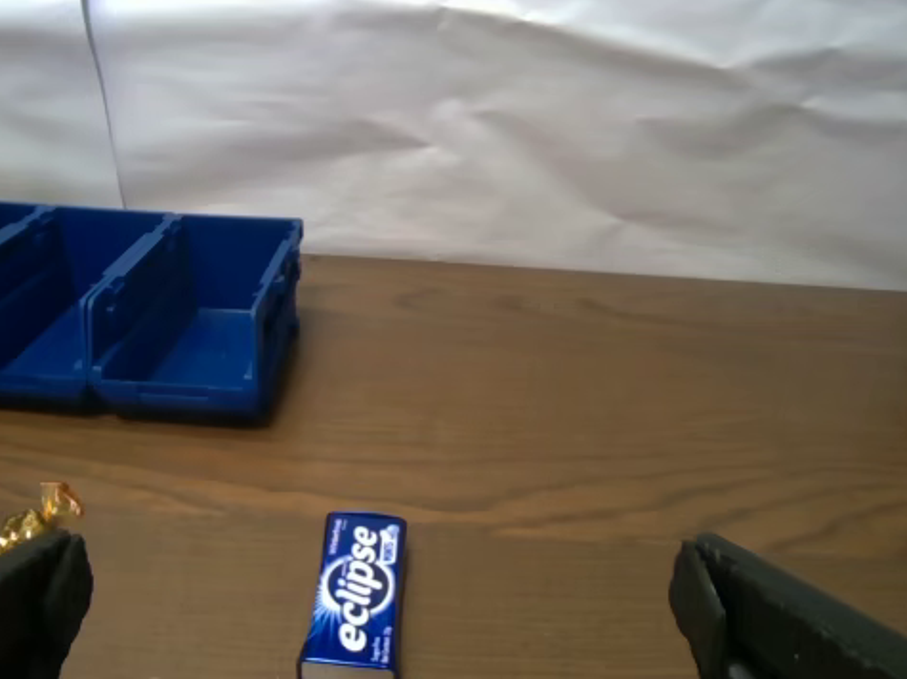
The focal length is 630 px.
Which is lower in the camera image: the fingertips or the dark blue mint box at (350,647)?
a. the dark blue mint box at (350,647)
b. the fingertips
a
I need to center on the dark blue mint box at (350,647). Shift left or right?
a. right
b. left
b
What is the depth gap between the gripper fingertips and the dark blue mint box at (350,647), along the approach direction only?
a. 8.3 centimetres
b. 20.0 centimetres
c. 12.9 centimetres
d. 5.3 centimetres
a
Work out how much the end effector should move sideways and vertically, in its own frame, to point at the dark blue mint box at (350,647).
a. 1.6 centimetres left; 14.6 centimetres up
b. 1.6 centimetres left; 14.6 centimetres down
b
